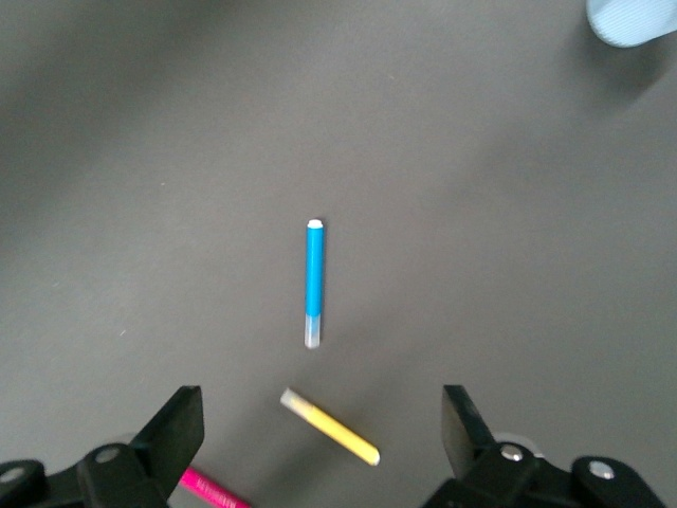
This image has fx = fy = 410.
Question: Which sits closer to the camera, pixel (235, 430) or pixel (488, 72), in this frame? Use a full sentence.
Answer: Between pixel (235, 430) and pixel (488, 72), the one closer to the camera is pixel (488, 72).

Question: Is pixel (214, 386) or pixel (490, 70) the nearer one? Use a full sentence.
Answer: Between pixel (214, 386) and pixel (490, 70), the one that comes first in depth is pixel (490, 70).

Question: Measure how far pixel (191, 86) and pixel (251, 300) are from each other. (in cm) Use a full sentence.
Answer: A straight line from pixel (191, 86) to pixel (251, 300) would be 21.3 centimeters long.

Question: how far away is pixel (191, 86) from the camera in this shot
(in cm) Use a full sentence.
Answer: The distance between the lens and pixel (191, 86) is 37.8 centimeters.

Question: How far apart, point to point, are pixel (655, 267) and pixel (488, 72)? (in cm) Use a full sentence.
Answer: Measured point to point, pixel (655, 267) and pixel (488, 72) are 26.7 centimeters apart.

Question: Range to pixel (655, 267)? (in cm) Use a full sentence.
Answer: Looking through the camera, pixel (655, 267) is about 42.2 centimeters away.

